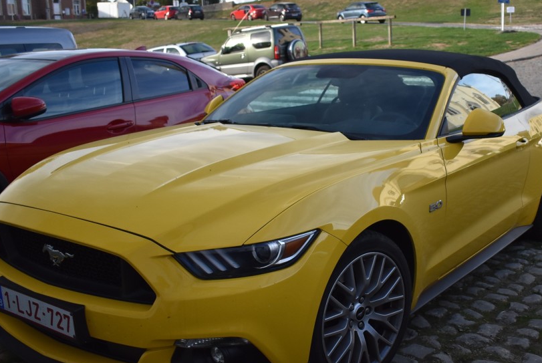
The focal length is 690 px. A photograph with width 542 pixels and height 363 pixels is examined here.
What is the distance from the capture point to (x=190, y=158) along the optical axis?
356cm

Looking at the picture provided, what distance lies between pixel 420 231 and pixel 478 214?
0.80 meters

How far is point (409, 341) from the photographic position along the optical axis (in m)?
3.74

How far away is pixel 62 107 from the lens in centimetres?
594

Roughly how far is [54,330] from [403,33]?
33152 mm

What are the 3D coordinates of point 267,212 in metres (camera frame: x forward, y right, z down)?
(2.86, -0.01, 0.13)

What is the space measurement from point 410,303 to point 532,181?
6.23 ft

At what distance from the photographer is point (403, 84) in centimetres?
421

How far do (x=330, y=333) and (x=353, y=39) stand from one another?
1121 inches

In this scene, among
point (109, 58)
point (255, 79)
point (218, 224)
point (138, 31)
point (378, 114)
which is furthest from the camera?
point (138, 31)

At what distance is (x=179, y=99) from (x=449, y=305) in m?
3.57

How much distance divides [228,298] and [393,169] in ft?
3.87

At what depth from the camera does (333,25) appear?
47073mm

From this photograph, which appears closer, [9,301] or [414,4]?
[9,301]

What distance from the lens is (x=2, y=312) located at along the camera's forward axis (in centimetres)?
337

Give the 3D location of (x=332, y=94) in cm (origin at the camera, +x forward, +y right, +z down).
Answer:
(432, 39, -55)

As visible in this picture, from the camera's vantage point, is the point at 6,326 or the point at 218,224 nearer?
the point at 218,224

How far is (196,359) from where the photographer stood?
2792mm

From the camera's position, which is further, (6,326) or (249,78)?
(249,78)

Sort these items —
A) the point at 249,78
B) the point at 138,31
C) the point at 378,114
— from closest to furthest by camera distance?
1. the point at 378,114
2. the point at 249,78
3. the point at 138,31

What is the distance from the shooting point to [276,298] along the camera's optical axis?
9.05 feet

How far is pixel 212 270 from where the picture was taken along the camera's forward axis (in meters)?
2.75

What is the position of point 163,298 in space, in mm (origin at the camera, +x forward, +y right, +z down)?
(2702, -412, 451)
